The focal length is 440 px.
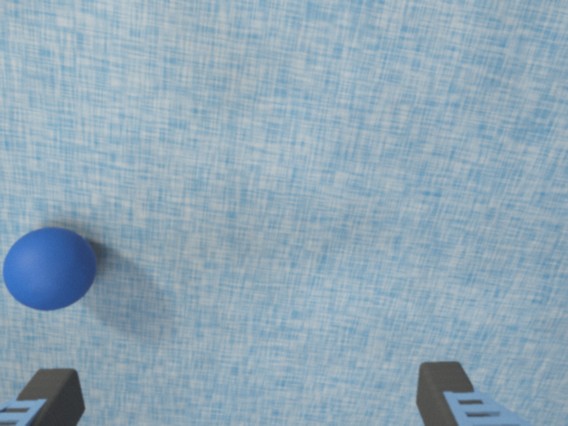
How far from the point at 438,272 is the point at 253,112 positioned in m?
0.14

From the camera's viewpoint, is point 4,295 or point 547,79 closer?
point 547,79

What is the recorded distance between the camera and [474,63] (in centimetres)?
21.6

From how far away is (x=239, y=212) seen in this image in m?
0.24

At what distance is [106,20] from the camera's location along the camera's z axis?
0.670 ft

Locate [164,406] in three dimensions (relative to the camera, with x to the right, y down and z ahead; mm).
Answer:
(-79, 128, 291)

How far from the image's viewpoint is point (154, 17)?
0.20m

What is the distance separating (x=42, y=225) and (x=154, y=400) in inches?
5.29

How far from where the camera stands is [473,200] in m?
0.24

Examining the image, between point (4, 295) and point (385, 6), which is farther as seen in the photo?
point (4, 295)

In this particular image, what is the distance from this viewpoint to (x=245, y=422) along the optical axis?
0.30 meters

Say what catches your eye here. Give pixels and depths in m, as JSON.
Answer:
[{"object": "ball", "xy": [50, 269], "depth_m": 0.208}]

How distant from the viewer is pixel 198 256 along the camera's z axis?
0.25 metres

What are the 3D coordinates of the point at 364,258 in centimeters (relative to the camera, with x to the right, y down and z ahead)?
(4.6, 2.6, 25.4)

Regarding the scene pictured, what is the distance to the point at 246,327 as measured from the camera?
0.883 feet

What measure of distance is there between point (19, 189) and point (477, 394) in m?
0.23

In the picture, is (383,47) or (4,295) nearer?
(383,47)
